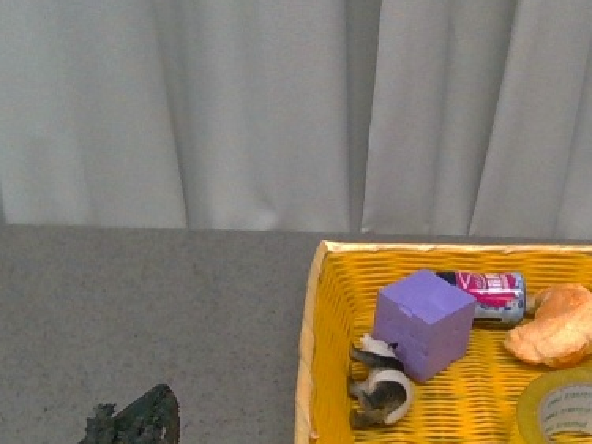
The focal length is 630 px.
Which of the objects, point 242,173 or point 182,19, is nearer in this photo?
point 182,19

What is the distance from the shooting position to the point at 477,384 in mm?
481

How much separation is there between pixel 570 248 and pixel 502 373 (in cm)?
15.0

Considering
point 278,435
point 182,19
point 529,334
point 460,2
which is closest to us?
point 278,435

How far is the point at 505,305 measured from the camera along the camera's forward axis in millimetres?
521

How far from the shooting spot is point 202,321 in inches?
22.76

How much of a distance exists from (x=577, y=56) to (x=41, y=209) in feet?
1.935

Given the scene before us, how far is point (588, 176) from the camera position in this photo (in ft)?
2.227

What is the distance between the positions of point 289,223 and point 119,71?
0.753 ft

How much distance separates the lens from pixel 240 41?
646 mm

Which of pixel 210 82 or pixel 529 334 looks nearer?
pixel 529 334

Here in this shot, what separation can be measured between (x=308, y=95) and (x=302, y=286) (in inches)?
7.48

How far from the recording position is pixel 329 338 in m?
0.488

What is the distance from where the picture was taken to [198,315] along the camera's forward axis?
58.6 cm

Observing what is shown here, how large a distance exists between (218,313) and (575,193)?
1.368ft

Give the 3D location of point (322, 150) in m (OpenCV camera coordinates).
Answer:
(0.030, -0.073, 0.675)

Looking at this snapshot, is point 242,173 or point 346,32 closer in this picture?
point 346,32

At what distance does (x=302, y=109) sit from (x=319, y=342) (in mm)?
281

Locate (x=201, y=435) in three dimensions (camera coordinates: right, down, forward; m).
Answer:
(-0.069, 0.154, 0.454)

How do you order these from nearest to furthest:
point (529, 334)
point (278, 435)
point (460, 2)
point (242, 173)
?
1. point (278, 435)
2. point (529, 334)
3. point (460, 2)
4. point (242, 173)

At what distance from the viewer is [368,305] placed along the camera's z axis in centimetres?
57.3

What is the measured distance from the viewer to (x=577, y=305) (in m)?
0.483

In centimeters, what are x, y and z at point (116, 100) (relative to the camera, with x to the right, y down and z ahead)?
(-17.5, -11.8, 66.7)
